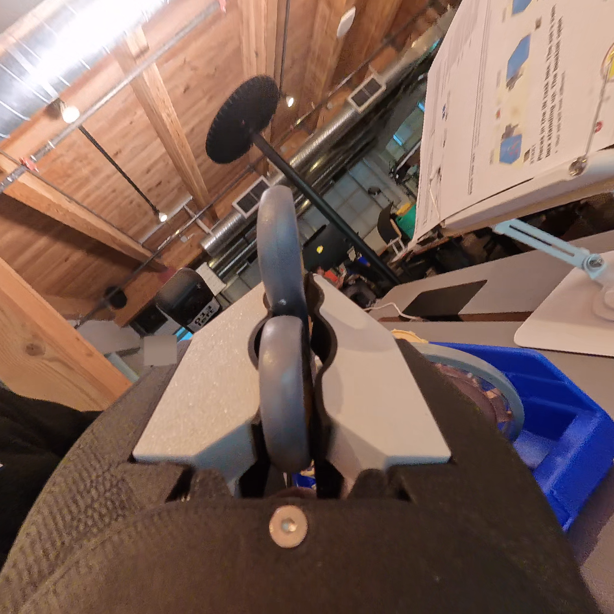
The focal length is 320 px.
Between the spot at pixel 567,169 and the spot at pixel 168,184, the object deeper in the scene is the spot at pixel 168,184.
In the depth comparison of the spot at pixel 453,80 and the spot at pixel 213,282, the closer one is the spot at pixel 453,80.
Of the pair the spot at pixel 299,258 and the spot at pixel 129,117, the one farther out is the spot at pixel 129,117.
